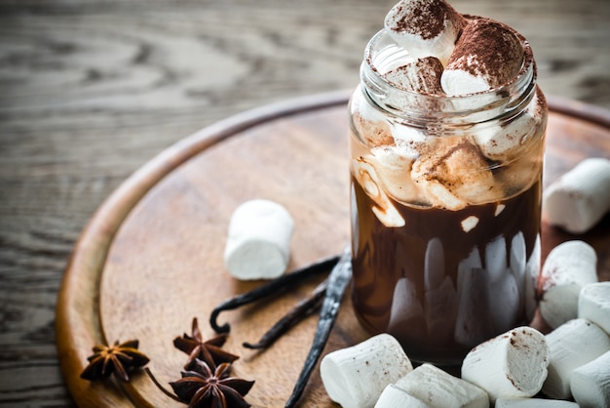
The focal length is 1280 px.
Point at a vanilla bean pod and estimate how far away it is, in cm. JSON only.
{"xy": [269, 290], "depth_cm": 56.2}
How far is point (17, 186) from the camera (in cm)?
70.1
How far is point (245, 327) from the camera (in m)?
0.548
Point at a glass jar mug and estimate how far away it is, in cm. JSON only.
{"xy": [443, 207], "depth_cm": 48.0}
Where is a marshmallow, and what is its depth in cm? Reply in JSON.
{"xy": [454, 174], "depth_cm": 47.0}
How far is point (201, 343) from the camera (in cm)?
53.2
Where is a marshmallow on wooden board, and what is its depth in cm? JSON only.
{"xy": [565, 280], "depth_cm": 52.9}
